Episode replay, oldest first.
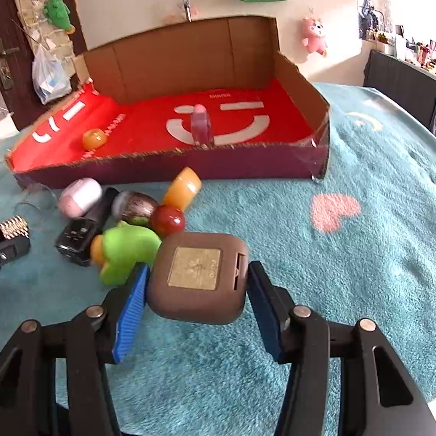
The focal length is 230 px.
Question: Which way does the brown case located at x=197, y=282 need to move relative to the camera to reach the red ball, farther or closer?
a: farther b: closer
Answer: a: farther

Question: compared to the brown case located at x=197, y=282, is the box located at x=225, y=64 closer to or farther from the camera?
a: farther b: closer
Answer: a: farther

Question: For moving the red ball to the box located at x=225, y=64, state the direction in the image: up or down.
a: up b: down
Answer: a: up

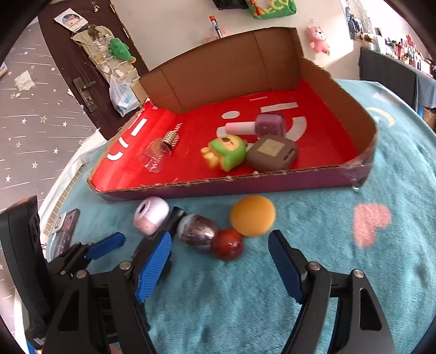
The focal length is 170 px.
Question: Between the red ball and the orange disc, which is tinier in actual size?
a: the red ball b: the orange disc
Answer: a: the red ball

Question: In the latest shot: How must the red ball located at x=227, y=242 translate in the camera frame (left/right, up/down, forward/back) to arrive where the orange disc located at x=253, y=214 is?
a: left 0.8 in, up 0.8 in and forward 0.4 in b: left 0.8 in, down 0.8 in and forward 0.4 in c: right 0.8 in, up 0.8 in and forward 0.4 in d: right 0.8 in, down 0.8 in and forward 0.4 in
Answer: c: right 0.8 in, up 0.8 in and forward 0.4 in

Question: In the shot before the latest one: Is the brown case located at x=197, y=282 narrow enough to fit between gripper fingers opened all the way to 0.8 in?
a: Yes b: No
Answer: b: No

